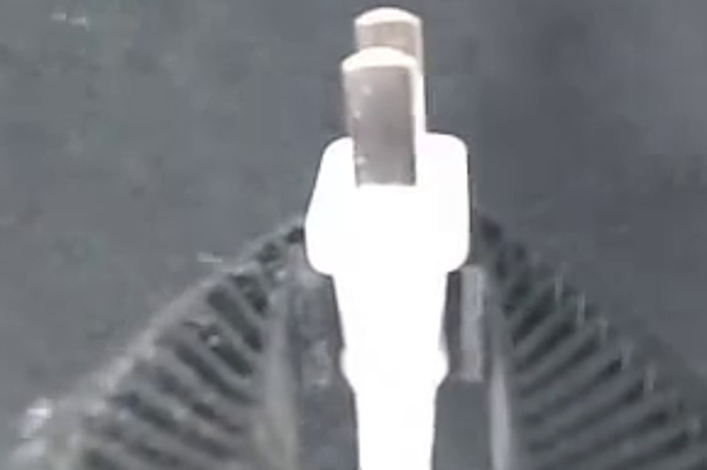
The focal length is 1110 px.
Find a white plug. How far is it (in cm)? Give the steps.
Pixel: (387, 226)
Opposite edges: (316, 268), (458, 268)
Size in the image = 458 - 316 = 142 px
Actual size: about 1.5 cm
Depth = focal length * actual size / size in the image = 1110 * 1.5 / 142 = 11.7 cm
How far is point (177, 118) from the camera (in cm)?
14.1
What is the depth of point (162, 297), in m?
0.146
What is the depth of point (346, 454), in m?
0.155
